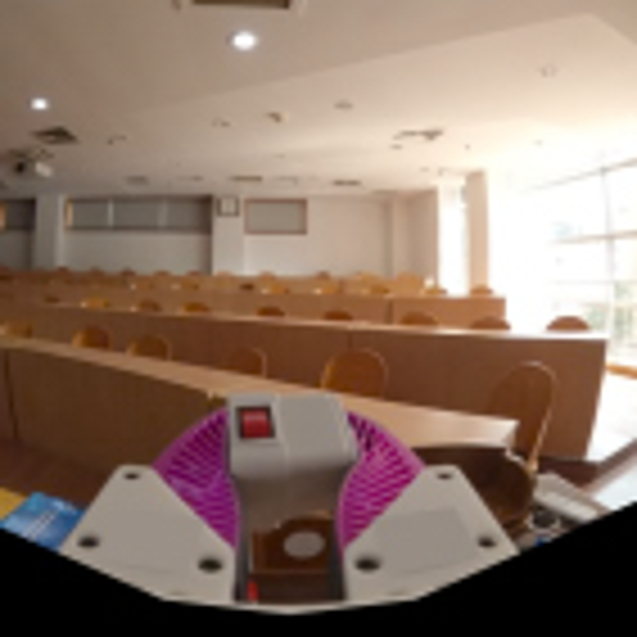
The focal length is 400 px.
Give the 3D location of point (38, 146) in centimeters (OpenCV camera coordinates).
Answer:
(-288.4, -166.0, 301.6)

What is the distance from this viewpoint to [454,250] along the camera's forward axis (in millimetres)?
6289

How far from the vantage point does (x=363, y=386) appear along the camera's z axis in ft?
7.946

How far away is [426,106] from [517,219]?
3.475 m

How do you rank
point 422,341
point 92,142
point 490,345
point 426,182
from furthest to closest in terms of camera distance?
point 426,182 → point 92,142 → point 422,341 → point 490,345

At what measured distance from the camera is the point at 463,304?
363.0 centimetres

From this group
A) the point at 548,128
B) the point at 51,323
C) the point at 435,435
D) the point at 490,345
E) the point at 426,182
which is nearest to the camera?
the point at 435,435

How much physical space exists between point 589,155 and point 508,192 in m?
1.796

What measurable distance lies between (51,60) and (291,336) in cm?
253.9

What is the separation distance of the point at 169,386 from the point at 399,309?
2410 mm

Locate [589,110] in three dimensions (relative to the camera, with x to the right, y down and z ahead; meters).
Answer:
(2.206, -1.501, 2.224)

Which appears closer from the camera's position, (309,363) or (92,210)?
(309,363)

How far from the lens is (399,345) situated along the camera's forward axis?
270.2 centimetres

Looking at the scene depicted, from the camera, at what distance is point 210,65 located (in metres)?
1.873

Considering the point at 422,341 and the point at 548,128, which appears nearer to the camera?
the point at 422,341

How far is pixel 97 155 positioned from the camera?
355.8 cm

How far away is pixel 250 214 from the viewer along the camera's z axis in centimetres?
673.0

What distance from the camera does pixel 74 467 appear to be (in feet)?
6.585

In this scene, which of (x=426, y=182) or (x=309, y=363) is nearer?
(x=309, y=363)

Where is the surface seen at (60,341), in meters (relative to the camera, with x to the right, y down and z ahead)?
(-2.560, 0.323, 3.369)

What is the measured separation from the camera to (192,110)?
2586mm

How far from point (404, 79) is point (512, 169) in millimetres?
3274

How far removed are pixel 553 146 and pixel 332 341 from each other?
3.120 meters
